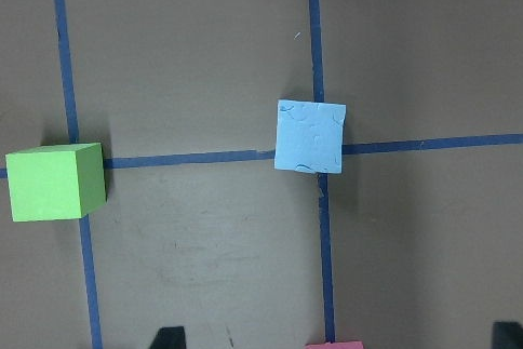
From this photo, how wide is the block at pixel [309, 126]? 5.6 cm.
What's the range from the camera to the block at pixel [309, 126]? 43.3 cm.
